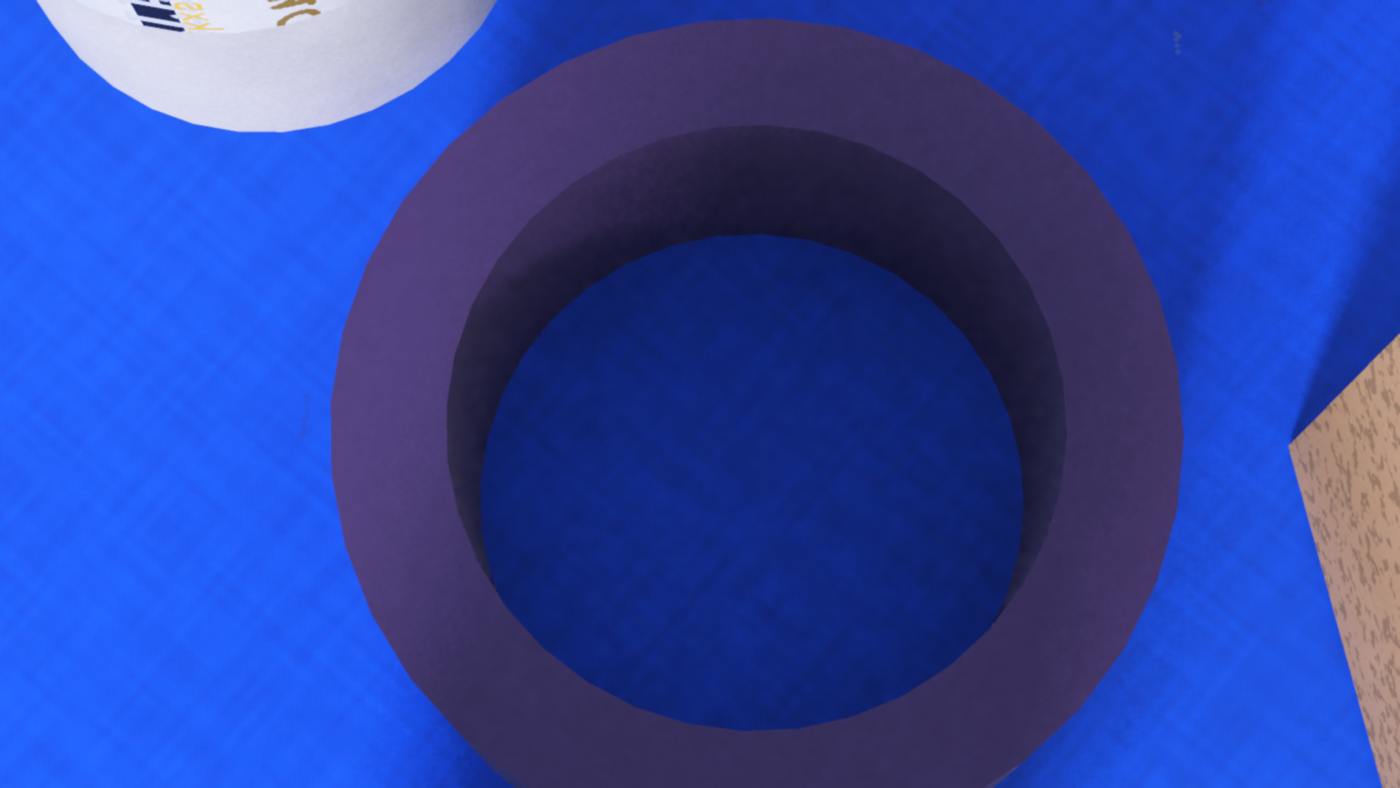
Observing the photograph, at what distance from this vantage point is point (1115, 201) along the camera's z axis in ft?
1.259

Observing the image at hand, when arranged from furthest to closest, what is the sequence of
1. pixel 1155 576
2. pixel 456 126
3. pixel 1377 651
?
pixel 456 126 → pixel 1377 651 → pixel 1155 576

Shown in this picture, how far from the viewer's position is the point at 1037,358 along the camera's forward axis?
1.126ft

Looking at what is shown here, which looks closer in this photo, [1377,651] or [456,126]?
[1377,651]

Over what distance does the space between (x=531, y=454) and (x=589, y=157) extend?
5.6 cm

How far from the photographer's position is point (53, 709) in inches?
14.50

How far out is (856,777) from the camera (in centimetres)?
31.8

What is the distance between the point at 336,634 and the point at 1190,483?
0.121m

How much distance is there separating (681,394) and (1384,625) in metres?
0.101

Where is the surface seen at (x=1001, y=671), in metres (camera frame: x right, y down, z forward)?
(0.036, 0.033, 0.320)

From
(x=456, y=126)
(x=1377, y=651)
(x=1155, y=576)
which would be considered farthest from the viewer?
(x=456, y=126)

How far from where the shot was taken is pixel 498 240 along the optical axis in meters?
0.333

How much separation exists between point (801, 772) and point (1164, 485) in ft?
0.185

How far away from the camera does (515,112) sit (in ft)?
1.105

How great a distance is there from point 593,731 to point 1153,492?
0.074 meters

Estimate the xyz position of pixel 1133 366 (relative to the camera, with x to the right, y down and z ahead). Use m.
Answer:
(0.053, -0.003, 0.329)

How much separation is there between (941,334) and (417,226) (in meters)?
0.084

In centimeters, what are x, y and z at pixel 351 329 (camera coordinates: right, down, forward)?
(-4.3, -0.8, 33.1)

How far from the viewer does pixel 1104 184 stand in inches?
15.13

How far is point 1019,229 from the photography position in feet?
1.092

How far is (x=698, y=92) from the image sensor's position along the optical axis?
33.7 centimetres

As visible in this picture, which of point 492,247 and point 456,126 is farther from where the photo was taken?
point 456,126
